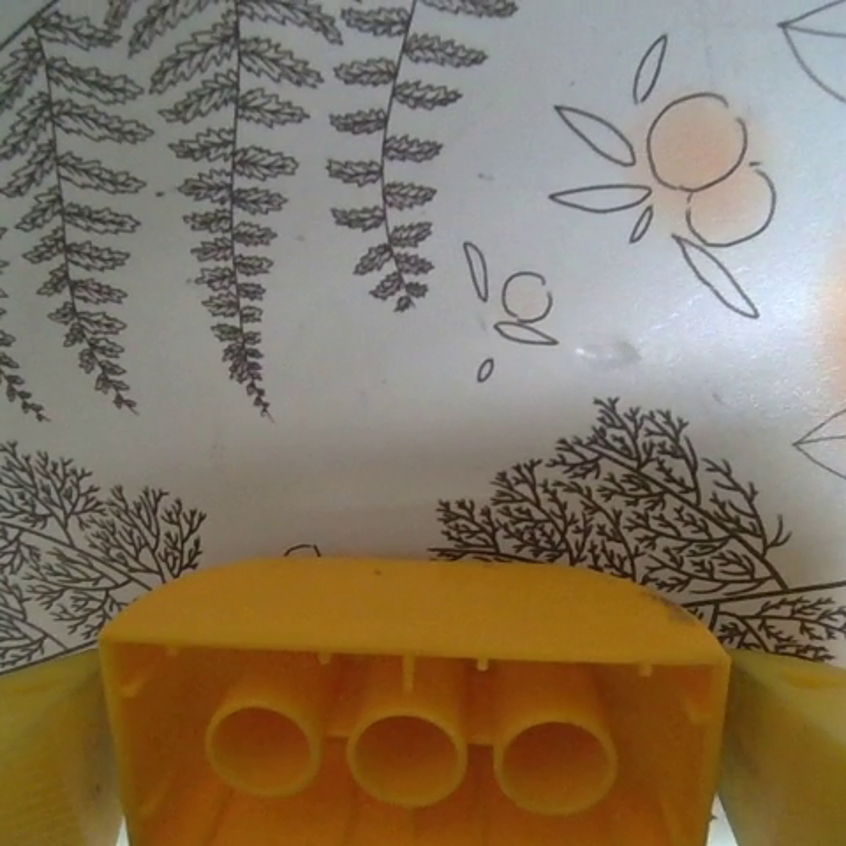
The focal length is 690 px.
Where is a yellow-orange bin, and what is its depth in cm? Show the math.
Location: (328, 700)
Endpoints: (108, 702), (725, 702)
Apparent span = 725 − 108 = 617 px
Real span ≈ 6.4 cm
Distance from the camera = focal length × real span / apparent span = 690 × 6.4 / 617 = 7.2 cm
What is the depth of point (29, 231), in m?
0.084
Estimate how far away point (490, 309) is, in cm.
8.2
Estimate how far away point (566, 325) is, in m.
0.081
